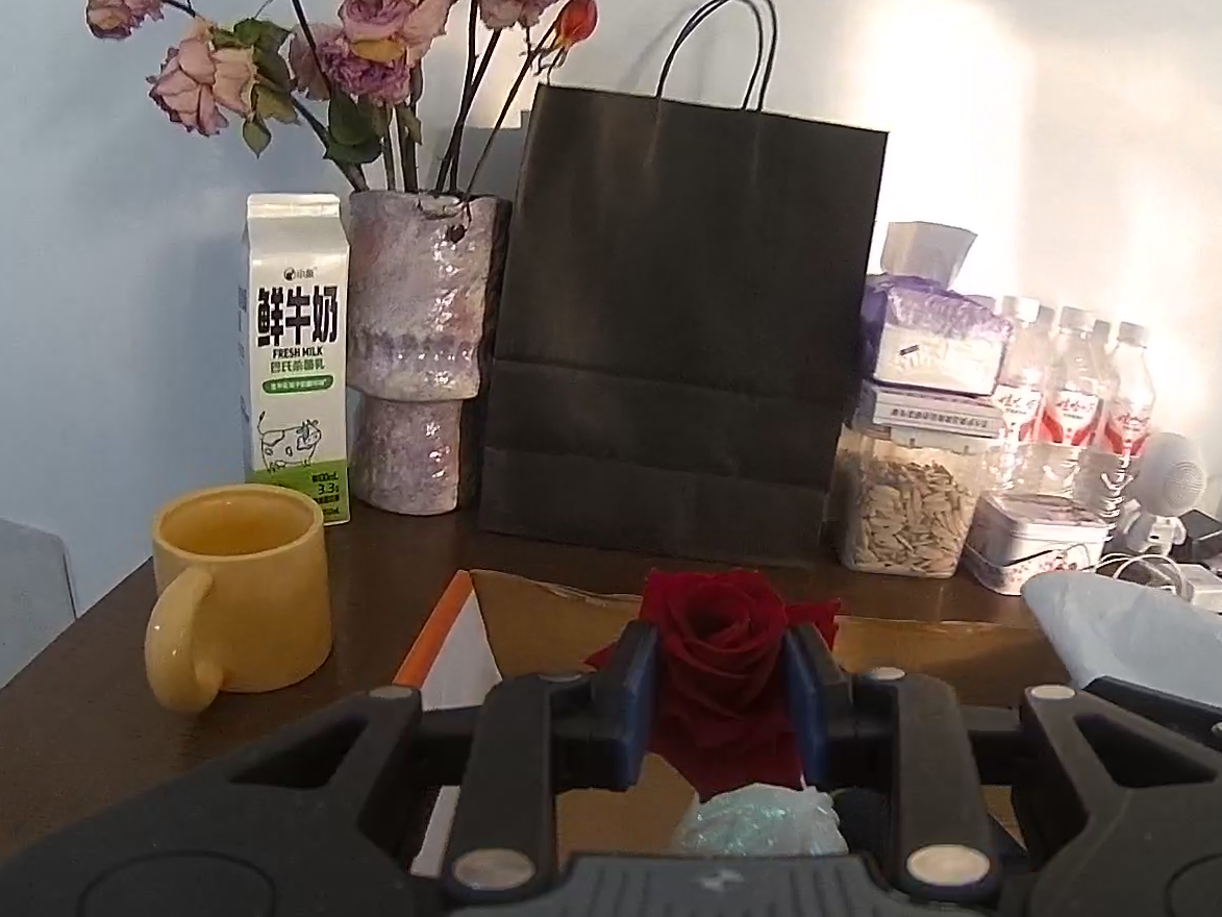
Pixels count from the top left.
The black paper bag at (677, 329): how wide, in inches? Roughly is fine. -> 10 inches.
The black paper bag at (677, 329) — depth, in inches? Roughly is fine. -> 21 inches.
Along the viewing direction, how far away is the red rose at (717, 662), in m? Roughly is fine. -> 0.14 meters.
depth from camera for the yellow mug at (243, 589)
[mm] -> 301 millimeters.
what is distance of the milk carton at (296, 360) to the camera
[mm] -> 461 millimeters.
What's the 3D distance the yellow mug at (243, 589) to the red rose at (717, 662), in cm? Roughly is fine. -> 27 centimeters.
